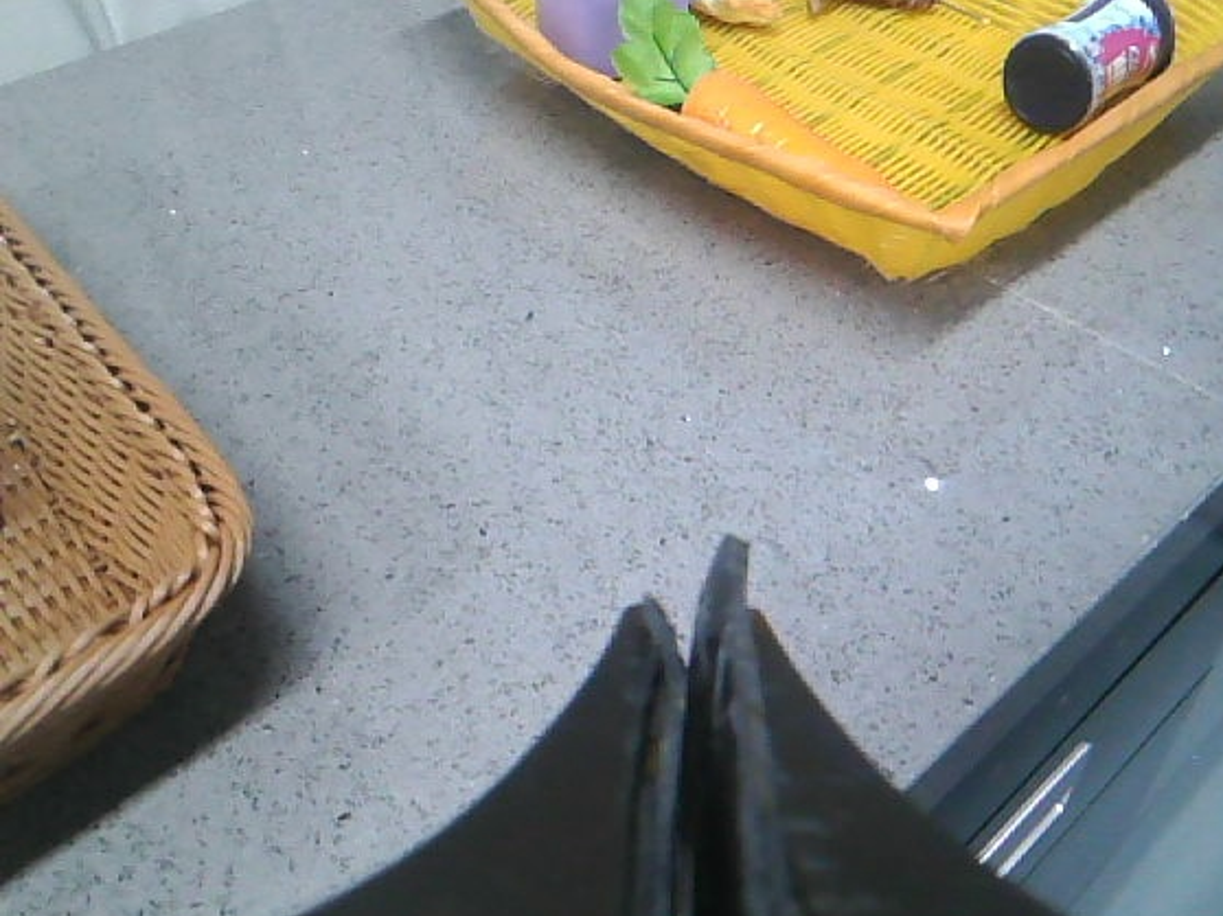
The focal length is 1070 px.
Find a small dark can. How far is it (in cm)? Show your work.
Position in the image: (1086, 53)
Edges: (1013, 108), (1164, 2)
Apparent span = sqrt((1164 - 1013)**2 + (108 - 2)**2) = 184 px
Actual span ~ 8.4 cm
Depth = focal length * actual span / apparent span = 1070 * 8.4 / 184 = 48.8 cm
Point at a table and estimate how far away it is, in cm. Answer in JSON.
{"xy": [551, 382], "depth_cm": 41.9}
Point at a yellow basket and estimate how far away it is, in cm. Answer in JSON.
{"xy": [921, 207], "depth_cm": 37.2}
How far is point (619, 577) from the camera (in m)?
0.350
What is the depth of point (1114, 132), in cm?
41.7
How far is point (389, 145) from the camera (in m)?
0.552
